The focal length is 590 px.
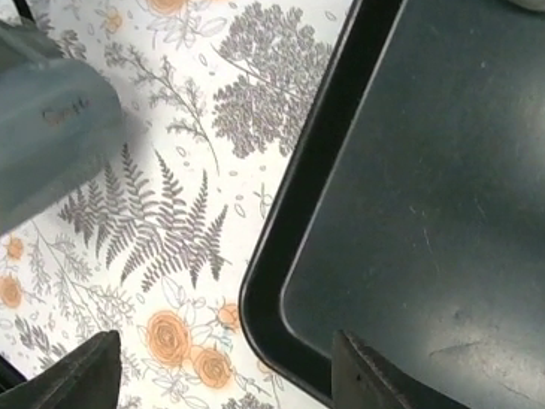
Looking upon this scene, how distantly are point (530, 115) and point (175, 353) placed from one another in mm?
260

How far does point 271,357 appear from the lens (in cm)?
33.4

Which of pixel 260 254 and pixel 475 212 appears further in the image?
pixel 260 254

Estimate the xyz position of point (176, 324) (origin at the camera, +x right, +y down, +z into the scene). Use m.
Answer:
(-0.066, 0.083, 0.395)

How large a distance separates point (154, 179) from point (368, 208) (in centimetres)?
15.4

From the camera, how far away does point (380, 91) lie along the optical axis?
32.3cm

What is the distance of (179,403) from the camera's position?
0.40 m

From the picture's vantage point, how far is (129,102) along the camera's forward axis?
16.25 inches

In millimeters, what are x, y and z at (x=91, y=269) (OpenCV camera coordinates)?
(-137, 49, 435)

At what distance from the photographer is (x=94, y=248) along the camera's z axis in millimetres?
433

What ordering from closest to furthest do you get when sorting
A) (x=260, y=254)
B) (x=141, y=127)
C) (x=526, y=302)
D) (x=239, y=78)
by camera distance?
(x=526, y=302), (x=260, y=254), (x=239, y=78), (x=141, y=127)

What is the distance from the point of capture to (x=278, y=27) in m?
0.35

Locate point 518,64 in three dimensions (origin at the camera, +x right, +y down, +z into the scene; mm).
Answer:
(115, -65, 291)

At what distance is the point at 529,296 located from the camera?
287mm

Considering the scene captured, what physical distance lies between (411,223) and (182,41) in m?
0.19

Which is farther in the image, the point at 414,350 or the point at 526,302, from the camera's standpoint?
the point at 414,350

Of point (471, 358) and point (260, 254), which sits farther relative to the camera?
point (260, 254)

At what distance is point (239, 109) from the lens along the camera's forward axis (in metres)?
0.37

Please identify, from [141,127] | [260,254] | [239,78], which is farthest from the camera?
[141,127]

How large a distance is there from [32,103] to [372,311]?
21.8cm

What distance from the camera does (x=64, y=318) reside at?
1.481 ft

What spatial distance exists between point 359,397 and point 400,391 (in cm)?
1.5

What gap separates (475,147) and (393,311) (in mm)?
94
